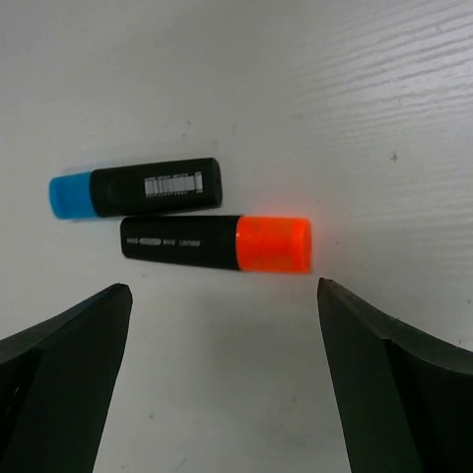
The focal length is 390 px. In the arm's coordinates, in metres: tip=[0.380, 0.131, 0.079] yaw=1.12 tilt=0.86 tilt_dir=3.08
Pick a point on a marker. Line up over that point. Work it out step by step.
Marker: at (234, 241)
Going straight down, the gripper lands at: (259, 272)
Error right in the image: about -0.011 m
Error up in the image: about 0.015 m
Image right, in the arm's axes = (cos(yaw), sin(yaw)) = (cos(1.12), sin(1.12)) = (0.436, 0.900)
Image up, in the arm's axes = (-sin(yaw), cos(yaw)) = (-0.900, 0.436)
Move = error right * image right + error up * image up = -0.011 * (0.436, 0.900) + 0.015 * (-0.900, 0.436) = (-0.018, -0.003) m
Target = tip + move = (0.380, 0.131) + (-0.018, -0.003) = (0.362, 0.128) m
Length of the move = sqrt((-0.018)^2 + (-0.003)^2) = 0.018 m
Lined up before moving (within 0.02 m)? 0.018 < 0.02, so yes
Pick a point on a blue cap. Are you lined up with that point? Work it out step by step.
Blue cap: at (70, 191)
Going straight down, the gripper lands at: (259, 272)
Error right in the image: about -0.110 m
Error up in the image: about 0.041 m
Image right, in the arm's axes = (cos(yaw), sin(yaw)) = (cos(1.12), sin(1.12)) = (0.436, 0.900)
Image up, in the arm's axes = (-sin(yaw), cos(yaw)) = (-0.900, 0.436)
Move = error right * image right + error up * image up = -0.110 * (0.436, 0.900) + 0.041 * (-0.900, 0.436) = (-0.085, -0.081) m
Target = tip + move = (0.380, 0.131) + (-0.085, -0.081) = (0.295, 0.050) m
Length of the move = sqrt((-0.085)^2 + (-0.081)^2) = 0.117 m
Lined up (within 0.02 m)? 0.117 >= 0.02, so no
